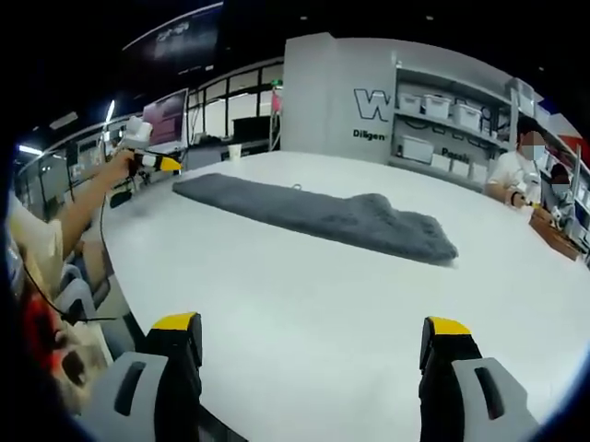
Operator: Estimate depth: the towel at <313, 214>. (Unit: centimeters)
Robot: Approximately 36.0 centimetres
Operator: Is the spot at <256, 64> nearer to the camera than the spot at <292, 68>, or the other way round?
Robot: The spot at <292, 68>
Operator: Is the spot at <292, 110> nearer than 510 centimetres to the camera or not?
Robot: Yes
